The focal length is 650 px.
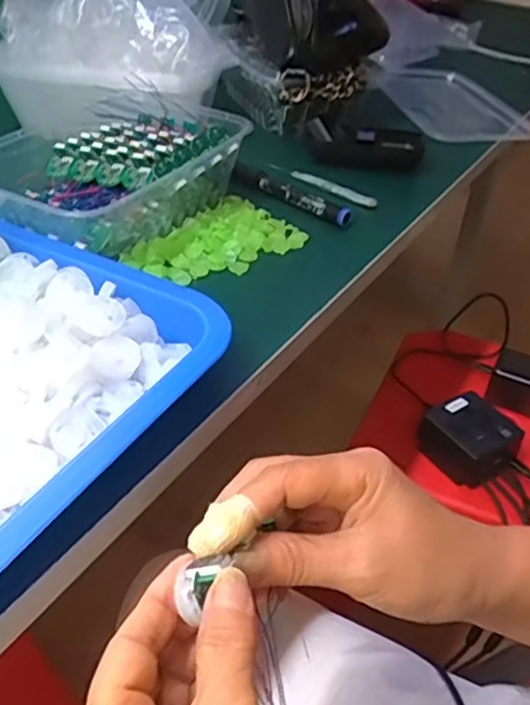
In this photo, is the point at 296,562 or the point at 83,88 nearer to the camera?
the point at 296,562

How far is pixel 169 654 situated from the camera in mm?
267

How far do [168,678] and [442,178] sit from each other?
0.526 m

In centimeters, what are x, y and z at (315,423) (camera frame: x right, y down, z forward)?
(10.3, 14.3, 131.3)

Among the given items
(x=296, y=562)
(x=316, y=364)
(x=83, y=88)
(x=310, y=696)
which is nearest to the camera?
(x=296, y=562)

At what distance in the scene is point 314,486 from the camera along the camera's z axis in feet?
0.914

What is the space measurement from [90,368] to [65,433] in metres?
0.044

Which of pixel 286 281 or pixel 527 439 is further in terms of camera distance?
pixel 527 439

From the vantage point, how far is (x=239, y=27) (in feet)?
2.239

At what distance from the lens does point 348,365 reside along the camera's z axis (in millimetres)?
1414

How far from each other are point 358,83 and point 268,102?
0.295 ft

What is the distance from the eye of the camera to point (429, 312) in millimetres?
1683

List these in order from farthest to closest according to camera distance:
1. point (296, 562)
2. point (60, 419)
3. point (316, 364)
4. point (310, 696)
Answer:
point (316, 364)
point (310, 696)
point (60, 419)
point (296, 562)

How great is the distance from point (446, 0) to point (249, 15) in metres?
0.363

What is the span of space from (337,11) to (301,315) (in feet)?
1.025

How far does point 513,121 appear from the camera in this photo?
71.4cm

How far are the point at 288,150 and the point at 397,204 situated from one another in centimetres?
11.8

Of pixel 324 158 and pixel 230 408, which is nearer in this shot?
pixel 230 408

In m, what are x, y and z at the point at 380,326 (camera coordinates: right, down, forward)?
(0.293, -0.066, 1.645)

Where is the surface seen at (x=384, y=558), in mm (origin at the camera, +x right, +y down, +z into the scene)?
(50, 87, 274)

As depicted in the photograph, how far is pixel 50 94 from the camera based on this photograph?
1.956ft

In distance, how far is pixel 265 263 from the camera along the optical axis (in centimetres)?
48.5

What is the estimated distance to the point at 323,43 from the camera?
0.580m
